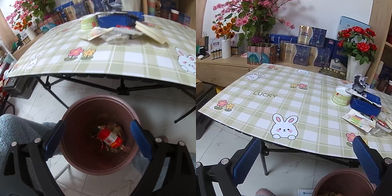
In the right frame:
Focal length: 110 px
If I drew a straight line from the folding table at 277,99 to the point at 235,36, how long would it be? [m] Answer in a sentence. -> The straight-line distance between the folding table at 277,99 and the point at 235,36 is 1.053 m.
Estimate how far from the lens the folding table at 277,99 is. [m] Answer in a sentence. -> The camera sees the folding table at 277,99 at a depth of 0.405 m.
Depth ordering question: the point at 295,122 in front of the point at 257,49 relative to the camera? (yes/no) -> Yes.
